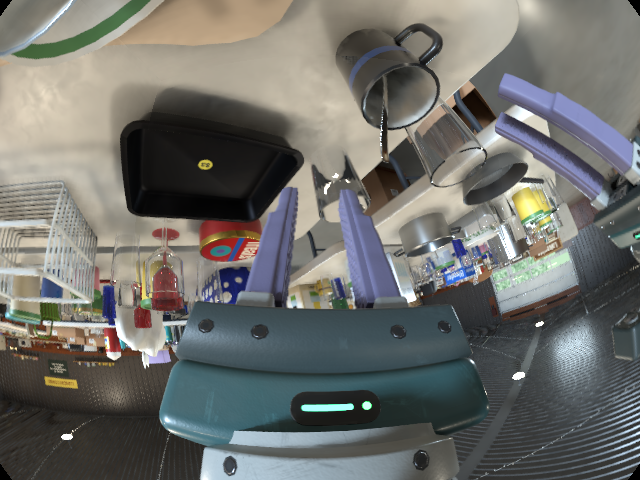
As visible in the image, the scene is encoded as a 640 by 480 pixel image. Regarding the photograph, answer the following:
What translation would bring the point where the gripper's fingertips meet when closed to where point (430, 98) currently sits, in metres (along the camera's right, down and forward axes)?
(0.107, -0.107, 0.015)

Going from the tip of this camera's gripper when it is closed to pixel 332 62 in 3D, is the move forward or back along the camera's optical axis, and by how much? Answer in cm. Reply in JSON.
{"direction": "forward", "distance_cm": 4.2}

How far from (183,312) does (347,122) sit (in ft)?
3.589

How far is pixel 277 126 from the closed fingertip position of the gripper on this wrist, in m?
0.177

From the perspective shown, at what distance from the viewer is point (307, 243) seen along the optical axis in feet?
9.551

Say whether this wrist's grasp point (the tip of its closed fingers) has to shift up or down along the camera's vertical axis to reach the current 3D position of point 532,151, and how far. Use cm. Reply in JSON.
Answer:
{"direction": "up", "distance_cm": 3.7}

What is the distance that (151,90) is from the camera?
6.71 inches

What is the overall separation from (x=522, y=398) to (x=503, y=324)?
840.9 centimetres

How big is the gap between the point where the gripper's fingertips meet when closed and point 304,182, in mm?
268

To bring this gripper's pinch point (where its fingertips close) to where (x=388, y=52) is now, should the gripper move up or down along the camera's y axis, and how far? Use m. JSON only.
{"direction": "up", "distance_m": 0.126}

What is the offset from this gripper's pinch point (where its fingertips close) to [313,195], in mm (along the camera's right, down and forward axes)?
(-12, -61, 306)

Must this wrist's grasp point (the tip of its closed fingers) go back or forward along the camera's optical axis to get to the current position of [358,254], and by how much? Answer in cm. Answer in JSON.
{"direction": "back", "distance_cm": 6.3}

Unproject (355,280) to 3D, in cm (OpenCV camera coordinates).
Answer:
(1.6, 1.8, 10.1)

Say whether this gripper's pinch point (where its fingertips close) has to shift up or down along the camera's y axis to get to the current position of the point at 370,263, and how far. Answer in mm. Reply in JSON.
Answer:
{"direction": "down", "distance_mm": 39}

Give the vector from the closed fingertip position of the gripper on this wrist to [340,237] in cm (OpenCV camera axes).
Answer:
(26.2, -0.2, 282.2)

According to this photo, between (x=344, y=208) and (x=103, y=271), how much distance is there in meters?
0.821

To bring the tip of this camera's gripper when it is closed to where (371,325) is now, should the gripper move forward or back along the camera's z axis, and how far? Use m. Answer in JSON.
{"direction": "back", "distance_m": 0.106}

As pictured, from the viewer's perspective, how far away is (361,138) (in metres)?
0.341

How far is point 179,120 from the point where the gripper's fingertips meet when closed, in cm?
19.0

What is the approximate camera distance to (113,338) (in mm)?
1800
